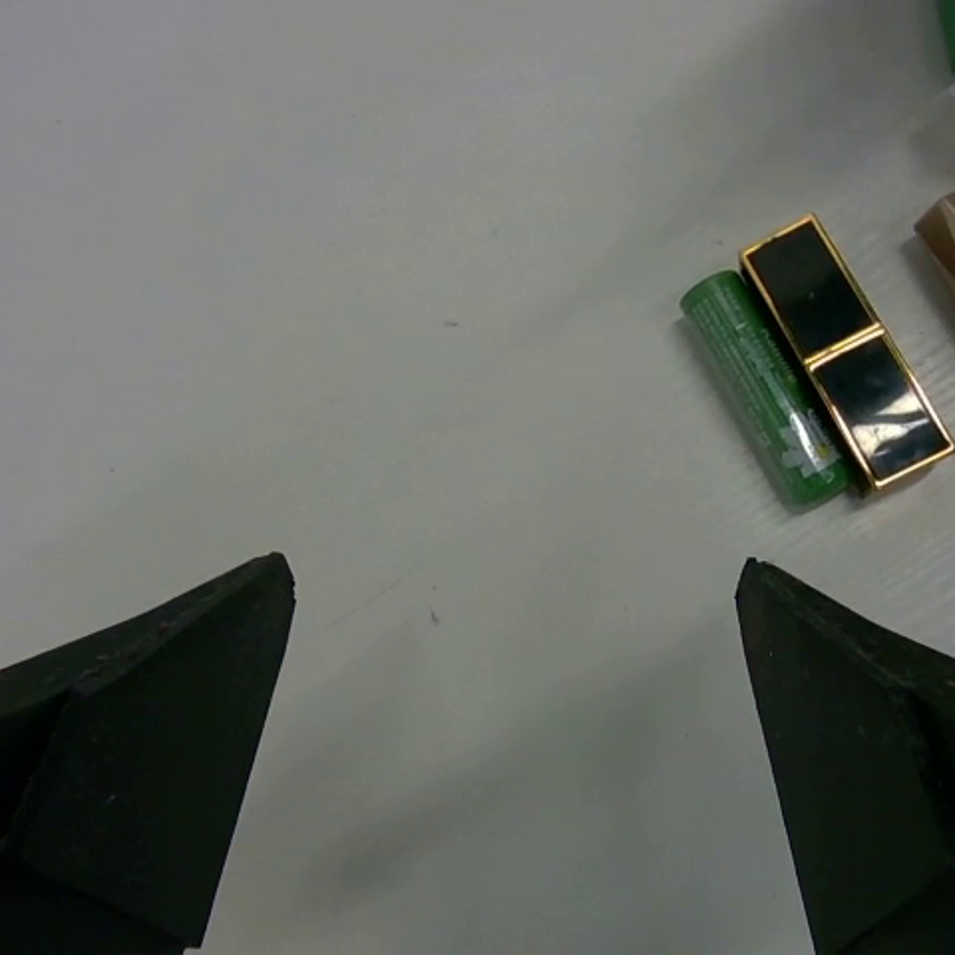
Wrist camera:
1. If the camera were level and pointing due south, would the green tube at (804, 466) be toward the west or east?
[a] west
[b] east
[a]
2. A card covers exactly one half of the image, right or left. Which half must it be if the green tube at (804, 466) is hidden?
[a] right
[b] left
[a]
